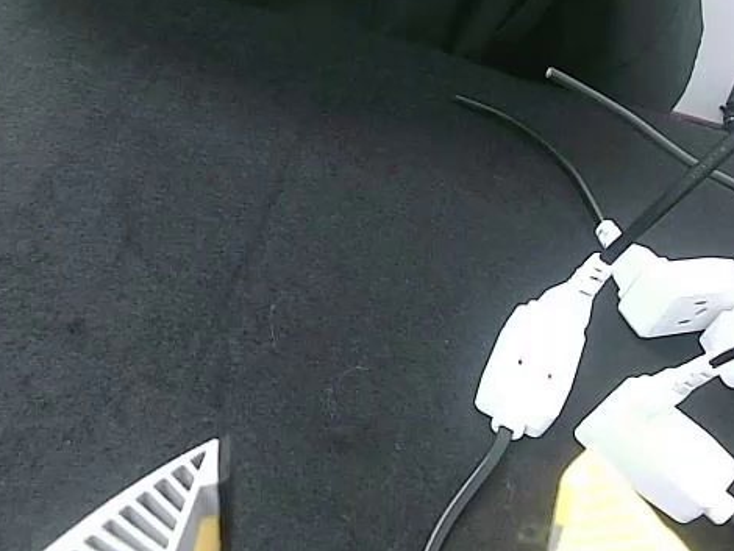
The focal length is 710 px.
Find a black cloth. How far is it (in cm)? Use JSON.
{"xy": [113, 219], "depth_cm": 29.8}
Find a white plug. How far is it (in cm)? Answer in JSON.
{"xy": [533, 364], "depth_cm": 25.6}
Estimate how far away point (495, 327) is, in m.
0.293
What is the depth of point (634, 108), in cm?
38.9
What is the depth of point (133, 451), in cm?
24.2
